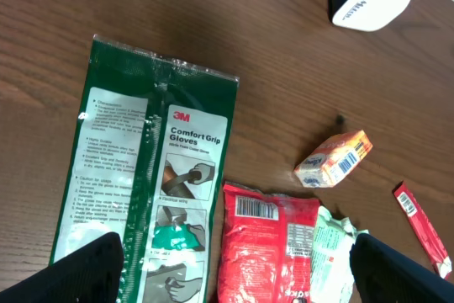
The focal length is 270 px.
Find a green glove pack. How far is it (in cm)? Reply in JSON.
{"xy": [155, 114], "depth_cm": 25.3}
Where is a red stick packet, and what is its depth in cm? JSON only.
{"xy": [426, 234], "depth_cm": 37.8}
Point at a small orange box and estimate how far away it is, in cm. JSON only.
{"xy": [338, 155], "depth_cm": 28.0}
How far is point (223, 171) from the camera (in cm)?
28.8
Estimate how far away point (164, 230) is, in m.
0.246
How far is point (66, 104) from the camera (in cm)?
24.0
